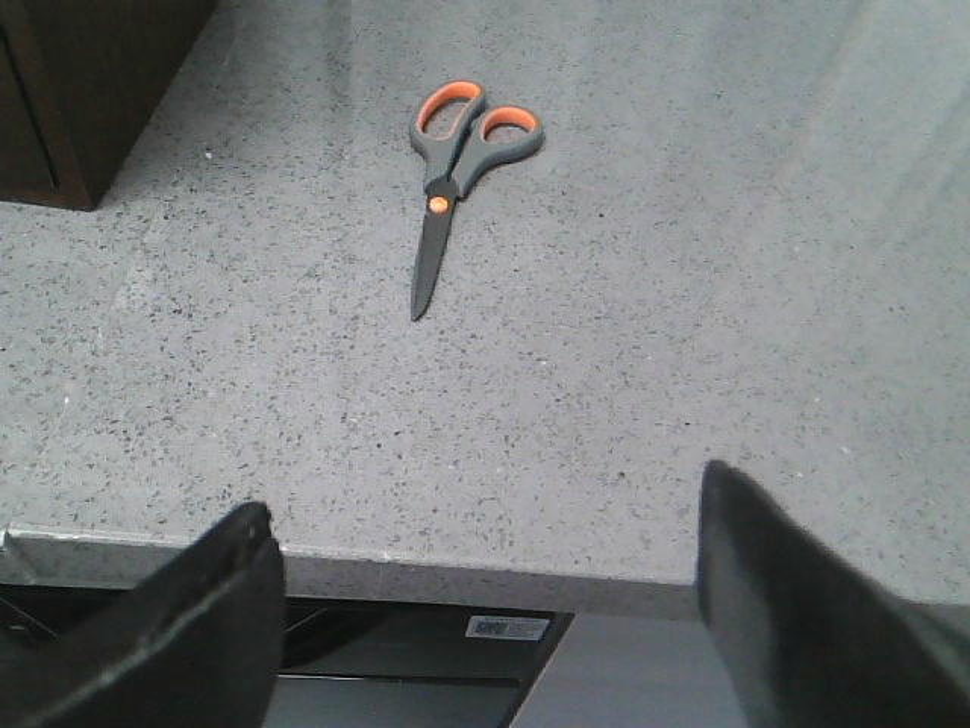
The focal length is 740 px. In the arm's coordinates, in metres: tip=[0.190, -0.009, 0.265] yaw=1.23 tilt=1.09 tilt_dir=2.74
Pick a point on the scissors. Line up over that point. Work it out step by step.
Scissors: pixel (459, 155)
Where the gripper would land: below the picture
Gap right in the picture ≈ -0.001 m
Gap up in the picture ≈ 0.325 m
Picture right, in the arm's axes = (cos(yaw), sin(yaw)) = (cos(1.23), sin(1.23)) = (0.334, 0.942)
Picture up, in the arm's axes = (-sin(yaw), cos(yaw)) = (-0.942, 0.334)
Move = gap right * picture right + gap up * picture up = -0.001 * (0.334, 0.942) + 0.325 * (-0.942, 0.334) = (-0.306, 0.108) m
Target = tip + move = (0.190, -0.009) + (-0.306, 0.108) = (-0.116, 0.099) m
Length of the move = sqrt((-0.306)^2 + 0.108^2) = 0.324 m
Already lined up (within 0.02 m)? 0.324 >= 0.02, so no
